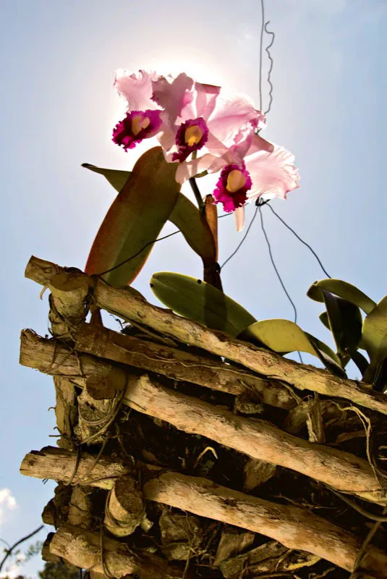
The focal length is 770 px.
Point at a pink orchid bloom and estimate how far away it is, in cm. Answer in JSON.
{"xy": [246, 172], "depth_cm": 75.9}
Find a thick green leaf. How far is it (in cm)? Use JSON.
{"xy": [135, 219], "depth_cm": 78.5}
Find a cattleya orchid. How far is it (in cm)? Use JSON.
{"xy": [207, 131], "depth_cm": 74.3}
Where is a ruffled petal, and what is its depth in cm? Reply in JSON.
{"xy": [232, 116], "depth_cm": 75.7}
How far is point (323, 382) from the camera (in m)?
0.705
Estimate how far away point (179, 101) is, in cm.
74.2
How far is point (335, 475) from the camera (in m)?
0.690
